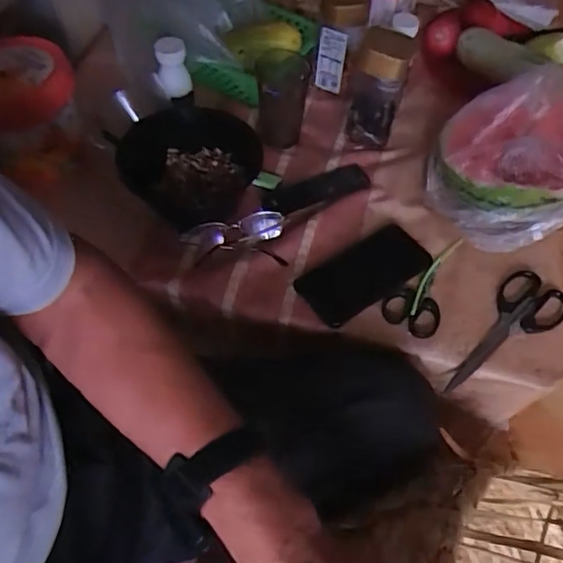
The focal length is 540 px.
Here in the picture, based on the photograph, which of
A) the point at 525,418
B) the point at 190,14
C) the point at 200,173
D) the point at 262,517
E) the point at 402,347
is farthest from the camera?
the point at 525,418

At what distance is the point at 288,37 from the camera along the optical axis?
719mm

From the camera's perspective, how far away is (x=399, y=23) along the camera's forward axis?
0.762m

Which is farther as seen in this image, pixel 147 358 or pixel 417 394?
pixel 417 394

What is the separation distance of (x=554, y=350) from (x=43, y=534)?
0.524 metres

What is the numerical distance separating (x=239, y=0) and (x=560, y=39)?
475mm

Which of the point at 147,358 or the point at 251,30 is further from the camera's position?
the point at 251,30

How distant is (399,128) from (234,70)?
25.6 cm

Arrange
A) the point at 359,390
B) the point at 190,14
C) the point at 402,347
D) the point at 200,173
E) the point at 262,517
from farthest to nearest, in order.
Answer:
1. the point at 190,14
2. the point at 200,173
3. the point at 402,347
4. the point at 359,390
5. the point at 262,517

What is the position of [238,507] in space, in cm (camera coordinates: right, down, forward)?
(-2.8, 14.6, 34.8)

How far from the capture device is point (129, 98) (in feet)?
2.209

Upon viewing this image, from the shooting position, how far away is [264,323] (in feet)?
1.995

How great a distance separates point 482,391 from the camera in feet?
1.981

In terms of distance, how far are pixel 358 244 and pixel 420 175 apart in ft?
0.469

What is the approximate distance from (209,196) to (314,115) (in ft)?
0.802

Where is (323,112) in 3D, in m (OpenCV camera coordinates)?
(0.062, -0.251, 0.801)

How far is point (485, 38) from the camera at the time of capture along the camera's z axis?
2.609ft

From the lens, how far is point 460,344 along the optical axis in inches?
23.44

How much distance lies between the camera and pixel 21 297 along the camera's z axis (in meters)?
0.343

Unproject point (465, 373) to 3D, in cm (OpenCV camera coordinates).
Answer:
(20.0, 10.0, 58.7)

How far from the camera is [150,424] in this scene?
373mm

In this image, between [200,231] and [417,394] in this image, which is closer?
[417,394]

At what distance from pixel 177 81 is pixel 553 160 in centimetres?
47.6
